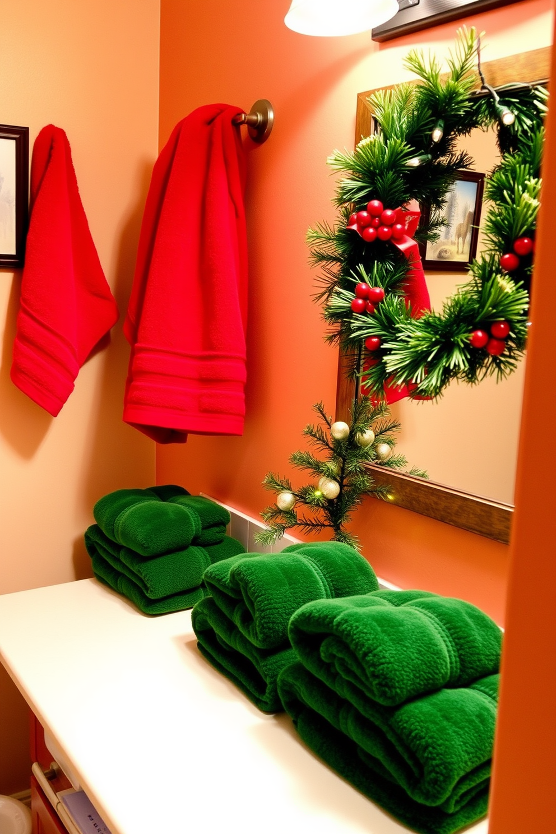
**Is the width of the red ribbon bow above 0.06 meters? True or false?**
True.

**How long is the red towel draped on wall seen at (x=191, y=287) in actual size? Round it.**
0.6 meters.

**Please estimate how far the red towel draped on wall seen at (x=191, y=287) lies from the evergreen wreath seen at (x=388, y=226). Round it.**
0.6 meters.

